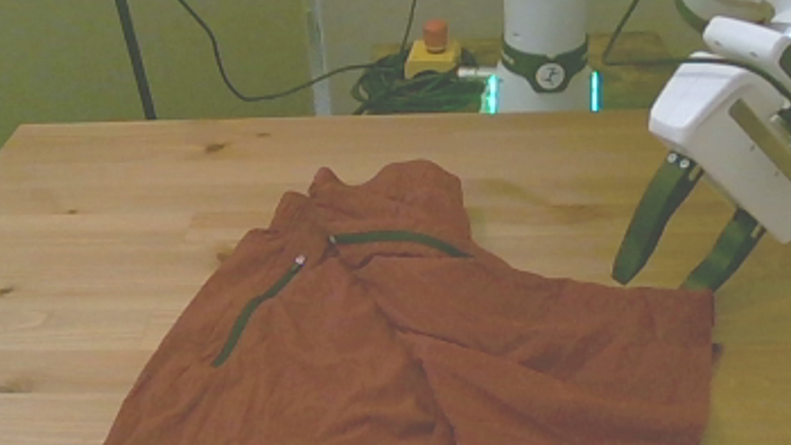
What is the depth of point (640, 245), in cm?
63.7
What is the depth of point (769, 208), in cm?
67.8
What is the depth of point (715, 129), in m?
0.611
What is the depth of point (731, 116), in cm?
61.5
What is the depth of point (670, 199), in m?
0.628
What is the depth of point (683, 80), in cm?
61.4
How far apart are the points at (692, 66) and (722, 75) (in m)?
0.026
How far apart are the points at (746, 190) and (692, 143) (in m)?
0.083
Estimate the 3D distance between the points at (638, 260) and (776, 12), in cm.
21.4
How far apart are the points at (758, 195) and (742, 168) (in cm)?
3.6
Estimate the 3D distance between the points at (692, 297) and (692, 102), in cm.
17.5
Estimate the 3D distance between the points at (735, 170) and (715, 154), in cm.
3.0
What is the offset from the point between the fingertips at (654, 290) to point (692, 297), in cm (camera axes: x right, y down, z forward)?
3.6, 0.8, 2.1
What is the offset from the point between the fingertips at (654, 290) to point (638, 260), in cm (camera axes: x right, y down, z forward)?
-2.2, -2.6, -3.8
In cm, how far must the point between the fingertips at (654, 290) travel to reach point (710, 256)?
6.3
